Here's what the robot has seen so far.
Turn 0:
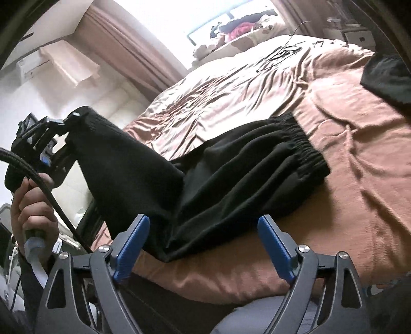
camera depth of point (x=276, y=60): 46.4cm
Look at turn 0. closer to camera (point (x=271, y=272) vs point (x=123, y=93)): Point (x=271, y=272)
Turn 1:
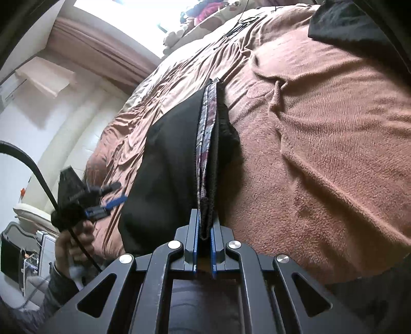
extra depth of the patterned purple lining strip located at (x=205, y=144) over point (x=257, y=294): 9.3cm
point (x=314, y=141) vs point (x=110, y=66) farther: Point (x=110, y=66)
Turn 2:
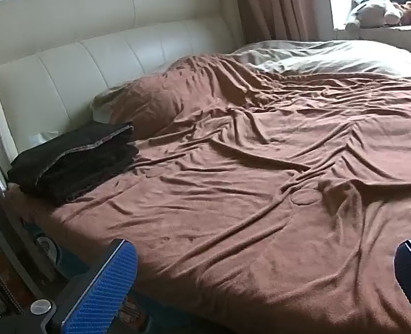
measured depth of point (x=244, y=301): 26.9cm
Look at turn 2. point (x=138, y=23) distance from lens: 132.3cm
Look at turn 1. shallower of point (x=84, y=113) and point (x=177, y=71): Point (x=177, y=71)
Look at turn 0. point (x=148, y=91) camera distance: 155.5cm
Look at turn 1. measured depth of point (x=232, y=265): 7.3cm
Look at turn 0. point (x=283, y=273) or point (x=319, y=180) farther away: Point (x=319, y=180)
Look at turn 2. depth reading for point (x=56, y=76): 103.4cm
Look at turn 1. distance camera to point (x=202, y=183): 12.4cm
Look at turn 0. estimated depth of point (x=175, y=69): 145.3cm
